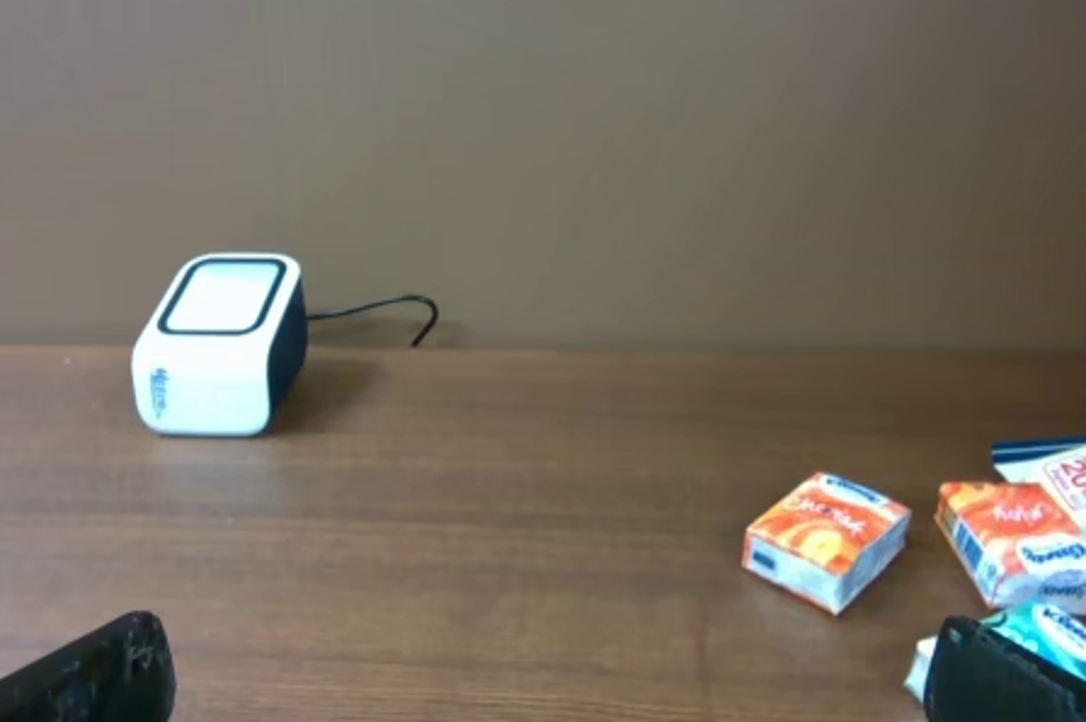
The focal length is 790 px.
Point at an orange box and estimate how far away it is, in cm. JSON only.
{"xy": [825, 539], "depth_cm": 36.7}
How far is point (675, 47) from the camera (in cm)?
54.8
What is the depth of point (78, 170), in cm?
60.2
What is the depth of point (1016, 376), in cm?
58.8
